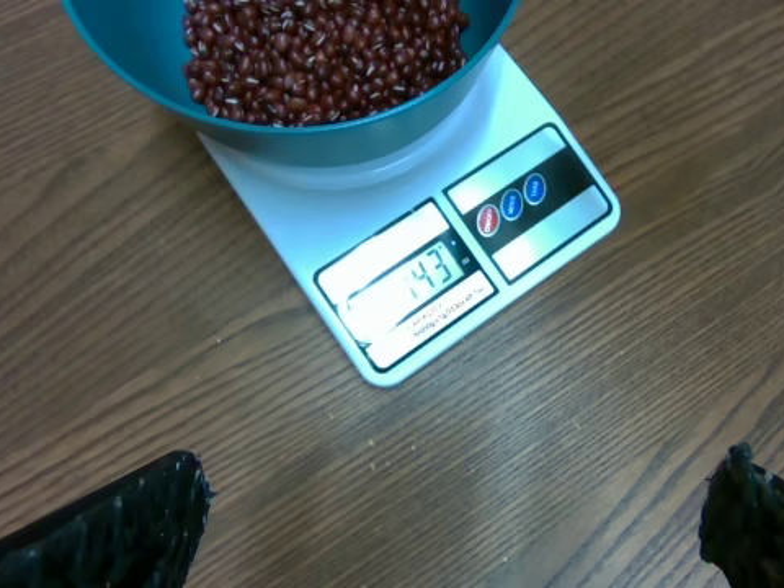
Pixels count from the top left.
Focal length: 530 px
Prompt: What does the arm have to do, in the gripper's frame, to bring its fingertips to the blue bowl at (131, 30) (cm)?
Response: left 13, up 8 and forward 16

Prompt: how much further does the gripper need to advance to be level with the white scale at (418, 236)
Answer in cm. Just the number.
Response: 17

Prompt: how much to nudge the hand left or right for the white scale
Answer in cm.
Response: left 2

